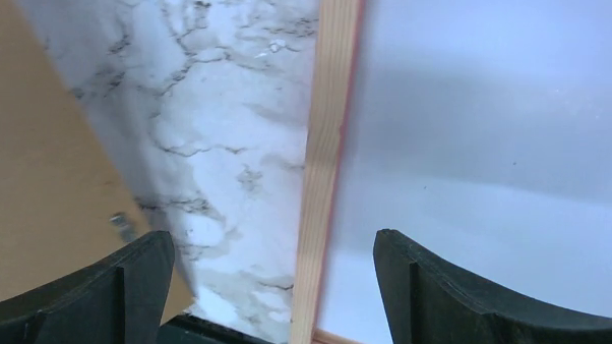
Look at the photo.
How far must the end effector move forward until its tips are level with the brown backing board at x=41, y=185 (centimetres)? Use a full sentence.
Projected onto the approach axis, the distance from the fingertips to the brown backing board at x=41, y=185 comes to 3.6 centimetres.
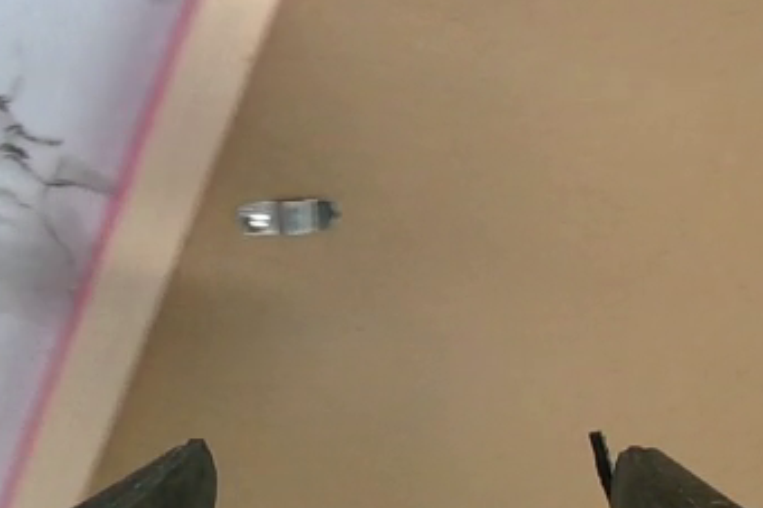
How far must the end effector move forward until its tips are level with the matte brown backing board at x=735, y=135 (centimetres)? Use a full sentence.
Projected onto the approach axis, the distance from the fingertips to the matte brown backing board comes to 13.4 centimetres.
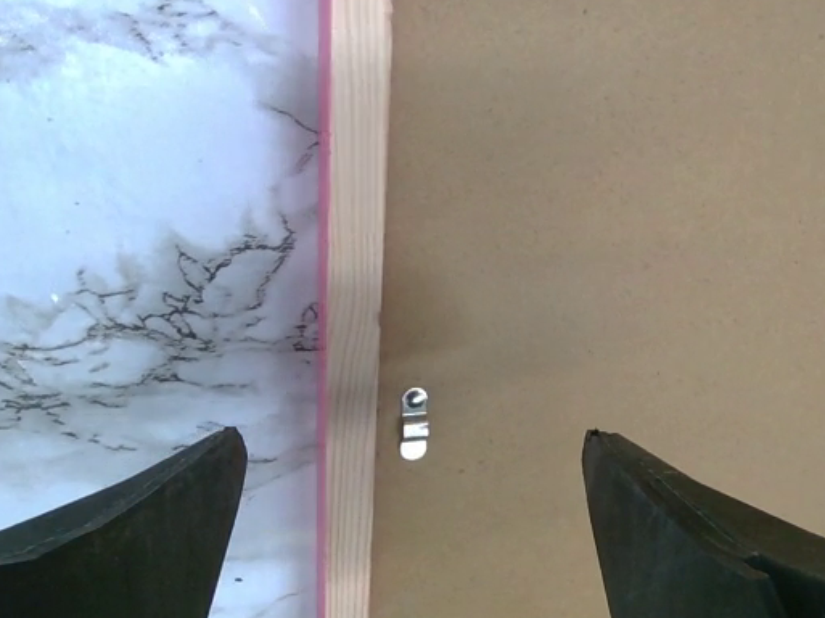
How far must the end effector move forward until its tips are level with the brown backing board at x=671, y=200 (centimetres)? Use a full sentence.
Projected onto the approach axis, the distance from the fingertips to the brown backing board comes to 9.0 centimetres.
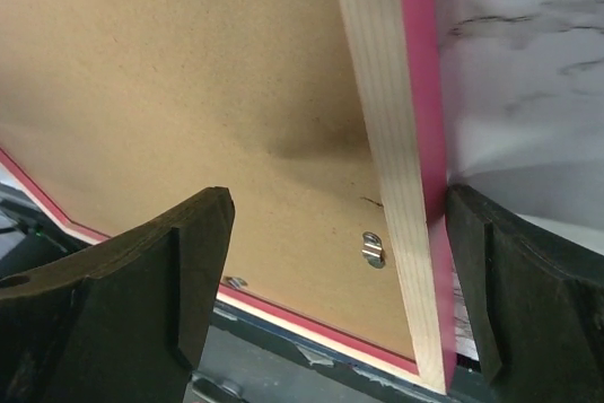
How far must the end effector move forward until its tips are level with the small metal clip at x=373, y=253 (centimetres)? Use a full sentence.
Projected onto the approach axis, the distance from the fingertips to the small metal clip at x=373, y=253 comes to 0.5 centimetres.
